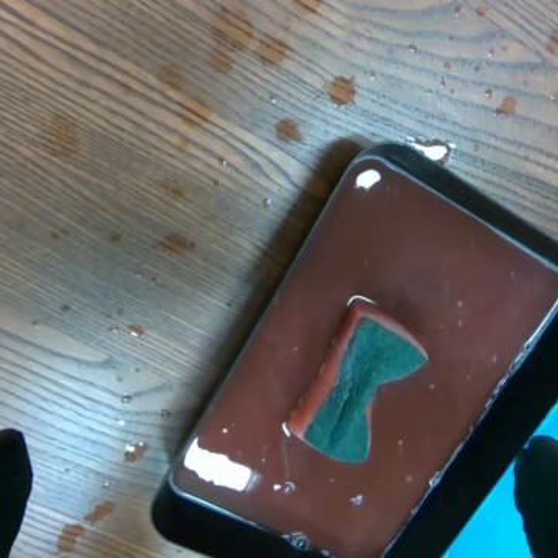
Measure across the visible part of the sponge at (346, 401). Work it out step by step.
Real size ~ 9.9 cm
Edge pixels: (317, 450), (395, 321)
Size in the image = sqrt((395 - 317)**2 + (450 - 321)**2) = 151 px
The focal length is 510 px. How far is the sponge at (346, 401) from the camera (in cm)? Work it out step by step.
Distance from the camera = focal length * real size / size in the image = 510 * 9.9 / 151 = 33.4 cm
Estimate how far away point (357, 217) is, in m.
0.30
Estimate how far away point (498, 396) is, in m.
0.34
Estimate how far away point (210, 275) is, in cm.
30.7
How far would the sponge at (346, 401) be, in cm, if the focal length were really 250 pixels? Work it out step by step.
Distance from the camera = focal length * real size / size in the image = 250 * 9.9 / 151 = 16.4 cm
